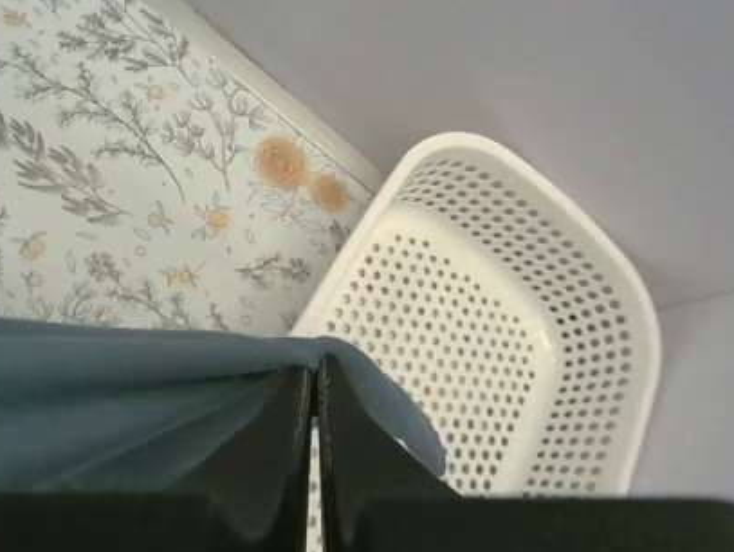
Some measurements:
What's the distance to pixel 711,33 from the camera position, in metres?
Depth: 0.368 m.
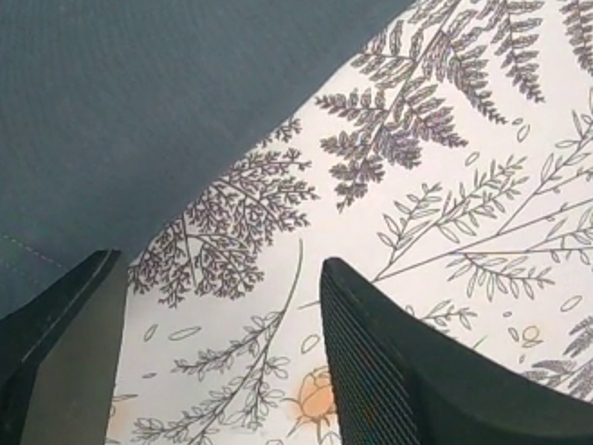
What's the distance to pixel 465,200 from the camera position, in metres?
Depth: 0.211 m.
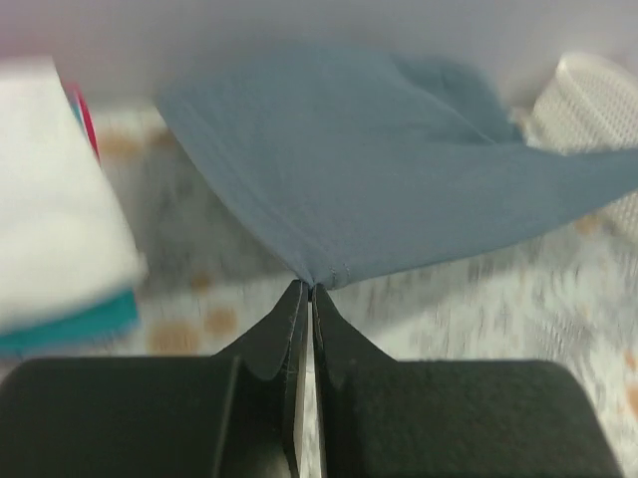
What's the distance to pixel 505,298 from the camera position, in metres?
Depth: 0.465 m.
